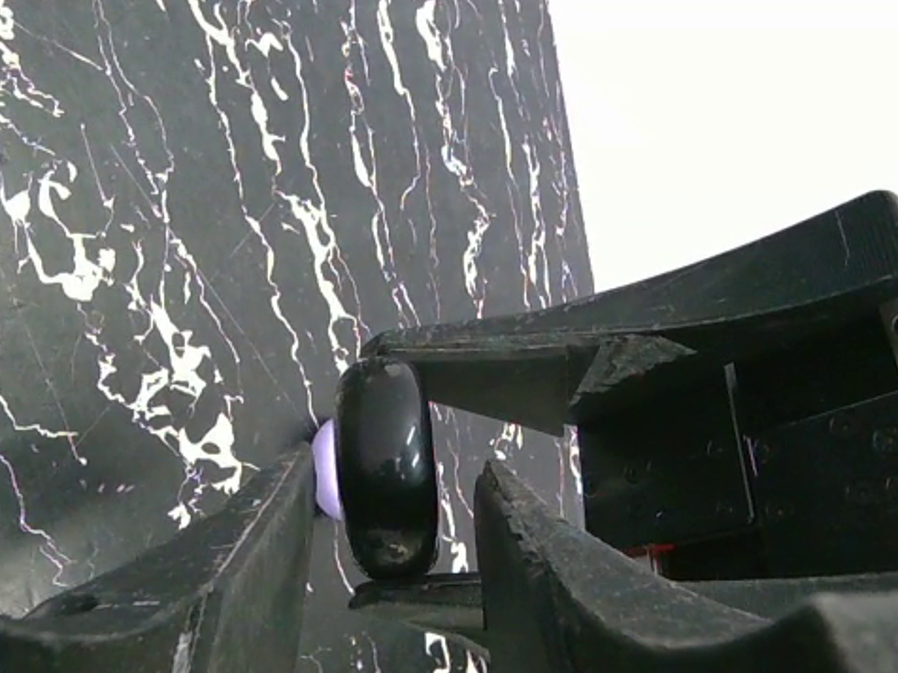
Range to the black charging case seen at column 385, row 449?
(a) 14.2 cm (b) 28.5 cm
a
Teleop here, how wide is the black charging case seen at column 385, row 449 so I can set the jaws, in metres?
0.019 m
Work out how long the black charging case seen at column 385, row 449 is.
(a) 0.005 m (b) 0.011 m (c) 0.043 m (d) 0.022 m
c
